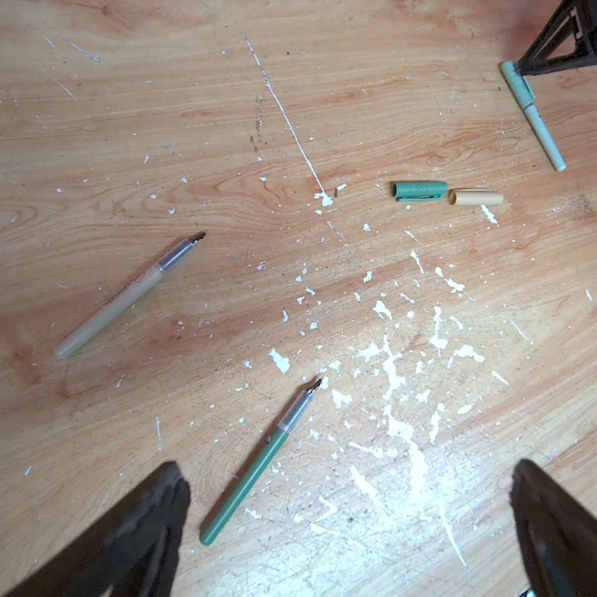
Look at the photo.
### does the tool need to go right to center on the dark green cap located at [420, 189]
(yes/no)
yes

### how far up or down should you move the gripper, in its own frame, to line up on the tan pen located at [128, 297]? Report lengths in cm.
2.5 cm down

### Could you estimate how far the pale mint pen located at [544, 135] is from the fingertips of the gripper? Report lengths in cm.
44.3 cm

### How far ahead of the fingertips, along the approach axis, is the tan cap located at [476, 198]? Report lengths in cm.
28.2 cm

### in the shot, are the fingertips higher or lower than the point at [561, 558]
higher

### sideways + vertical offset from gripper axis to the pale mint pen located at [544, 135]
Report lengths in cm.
23.9 cm right and 6.1 cm up

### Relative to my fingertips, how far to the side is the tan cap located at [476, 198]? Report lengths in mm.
137 mm right

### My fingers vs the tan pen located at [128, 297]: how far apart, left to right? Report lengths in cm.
15.3 cm left

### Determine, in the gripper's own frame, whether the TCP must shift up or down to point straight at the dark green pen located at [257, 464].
down

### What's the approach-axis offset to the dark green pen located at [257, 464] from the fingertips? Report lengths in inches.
3.7 in

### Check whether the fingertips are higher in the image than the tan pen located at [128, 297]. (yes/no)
no

